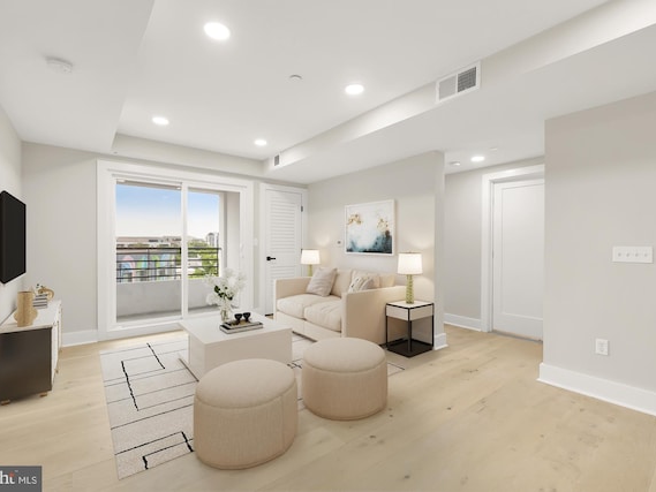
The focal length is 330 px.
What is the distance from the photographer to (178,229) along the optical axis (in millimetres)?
5170

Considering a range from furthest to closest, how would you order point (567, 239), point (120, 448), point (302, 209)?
point (302, 209) → point (567, 239) → point (120, 448)

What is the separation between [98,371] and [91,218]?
1921 mm

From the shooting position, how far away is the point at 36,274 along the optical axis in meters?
3.77

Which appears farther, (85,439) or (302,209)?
(302,209)

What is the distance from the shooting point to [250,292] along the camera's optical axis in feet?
17.6

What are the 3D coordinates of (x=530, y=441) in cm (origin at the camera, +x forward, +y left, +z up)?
(203, -125, -121)

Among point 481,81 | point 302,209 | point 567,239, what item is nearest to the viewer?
point 481,81

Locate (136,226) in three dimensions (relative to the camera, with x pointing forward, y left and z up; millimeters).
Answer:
(5734, 3299, 338)

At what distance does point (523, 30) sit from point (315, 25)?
128 cm

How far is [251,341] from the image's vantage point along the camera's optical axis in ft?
9.83

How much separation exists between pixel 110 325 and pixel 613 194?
17.8 feet

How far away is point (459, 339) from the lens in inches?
168

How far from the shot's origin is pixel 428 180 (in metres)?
3.90

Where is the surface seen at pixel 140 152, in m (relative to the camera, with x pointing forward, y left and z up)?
(4.28, 2.42, 1.20)

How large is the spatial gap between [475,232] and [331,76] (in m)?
3.26

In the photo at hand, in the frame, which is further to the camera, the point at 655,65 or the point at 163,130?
the point at 163,130

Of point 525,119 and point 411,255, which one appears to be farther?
point 411,255

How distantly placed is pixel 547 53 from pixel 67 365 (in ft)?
15.6

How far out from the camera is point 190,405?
8.25ft

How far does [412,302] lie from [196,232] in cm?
394

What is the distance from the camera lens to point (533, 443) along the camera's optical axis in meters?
2.01

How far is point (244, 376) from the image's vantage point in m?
2.02
